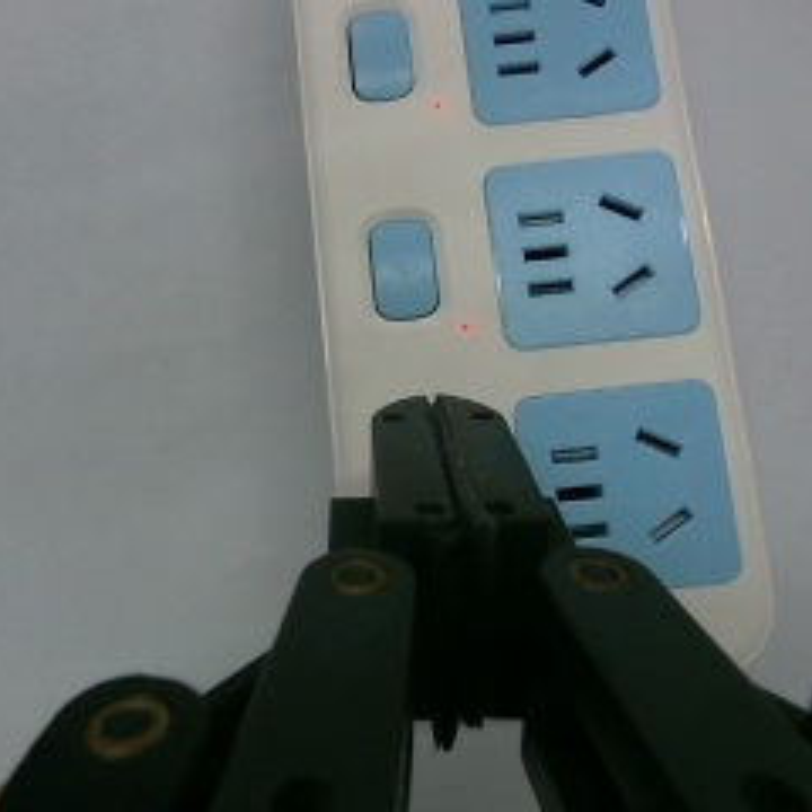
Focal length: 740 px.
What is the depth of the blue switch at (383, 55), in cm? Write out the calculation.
Real size ~ 1.1 cm
Opposite edges: (350, 55), (411, 55)
Apparent size = 411 - 350 = 61 px
Depth = focal length * real size / apparent size = 740 * 1.1 / 61 = 13.3 cm
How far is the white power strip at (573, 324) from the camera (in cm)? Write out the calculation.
Real size ~ 6.9 cm
Opposite edges: (327, 346), (721, 312)
Apparent size = sqrt((721 - 327)**2 + (346 - 312)**2) = 395 px
Depth = focal length * real size / apparent size = 740 * 6.9 / 395 = 12.9 cm
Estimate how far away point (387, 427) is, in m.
0.096
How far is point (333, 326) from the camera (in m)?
0.130
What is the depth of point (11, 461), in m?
0.159
